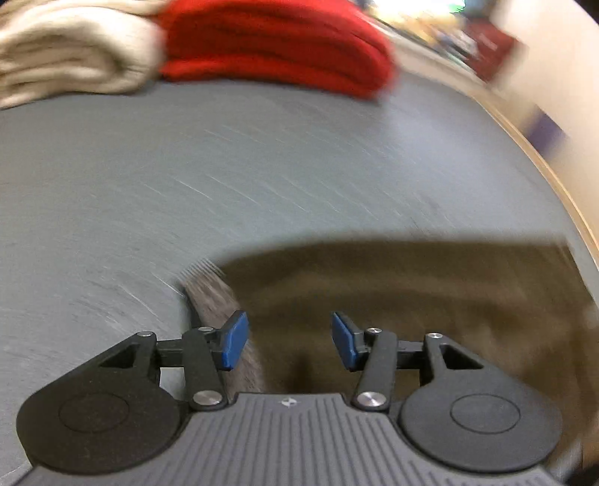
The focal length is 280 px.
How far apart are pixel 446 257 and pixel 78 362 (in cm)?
45.1

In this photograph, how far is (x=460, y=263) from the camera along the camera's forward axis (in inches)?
13.69

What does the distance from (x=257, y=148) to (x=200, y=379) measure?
1.269 ft

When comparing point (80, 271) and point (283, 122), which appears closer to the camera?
point (80, 271)

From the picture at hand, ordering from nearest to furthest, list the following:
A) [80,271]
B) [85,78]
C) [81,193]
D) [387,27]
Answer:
[80,271], [81,193], [85,78], [387,27]

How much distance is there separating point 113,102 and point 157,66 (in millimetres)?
123

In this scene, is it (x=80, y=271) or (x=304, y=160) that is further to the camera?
(x=304, y=160)

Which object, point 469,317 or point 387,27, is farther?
point 387,27

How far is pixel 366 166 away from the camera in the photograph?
438mm

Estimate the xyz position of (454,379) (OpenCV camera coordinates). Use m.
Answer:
(0.046, 0.036, 0.064)

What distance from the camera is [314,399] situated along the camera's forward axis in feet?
0.21

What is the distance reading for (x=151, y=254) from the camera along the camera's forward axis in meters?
0.27

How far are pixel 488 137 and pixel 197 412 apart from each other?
111.4 cm

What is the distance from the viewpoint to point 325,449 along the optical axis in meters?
0.05

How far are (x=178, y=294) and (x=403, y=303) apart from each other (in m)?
0.24

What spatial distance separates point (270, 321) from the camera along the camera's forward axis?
242 millimetres

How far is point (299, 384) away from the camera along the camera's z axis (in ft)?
0.71

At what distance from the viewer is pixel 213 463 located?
0.04m

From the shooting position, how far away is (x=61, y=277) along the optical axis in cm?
22.6

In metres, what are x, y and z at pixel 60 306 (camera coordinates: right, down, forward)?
(-0.240, 0.053, 0.210)

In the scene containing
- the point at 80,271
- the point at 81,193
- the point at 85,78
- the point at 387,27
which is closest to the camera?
the point at 80,271

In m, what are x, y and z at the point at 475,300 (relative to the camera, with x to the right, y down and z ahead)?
(0.242, 0.061, 0.310)

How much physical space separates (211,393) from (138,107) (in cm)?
55.2
